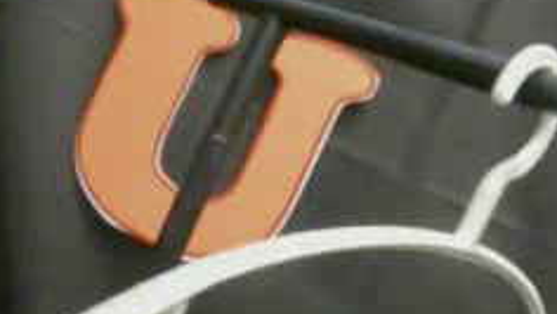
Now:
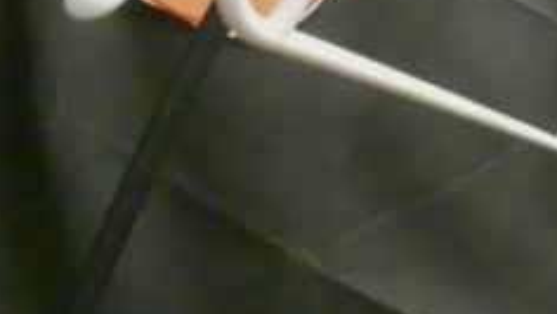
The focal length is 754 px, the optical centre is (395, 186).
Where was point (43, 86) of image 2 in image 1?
[24, 303]
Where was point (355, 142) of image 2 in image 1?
out of view
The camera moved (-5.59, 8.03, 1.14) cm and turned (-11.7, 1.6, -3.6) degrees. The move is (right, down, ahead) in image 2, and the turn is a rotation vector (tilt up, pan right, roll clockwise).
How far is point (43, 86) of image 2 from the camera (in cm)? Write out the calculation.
Match in image 1: (24, 303)
Lens distortion: too large to triangulate
Depth ≈ 72.3 cm
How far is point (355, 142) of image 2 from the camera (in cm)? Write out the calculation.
Match in image 1: out of view, so can't triangulate
Depth ≈ 68.9 cm
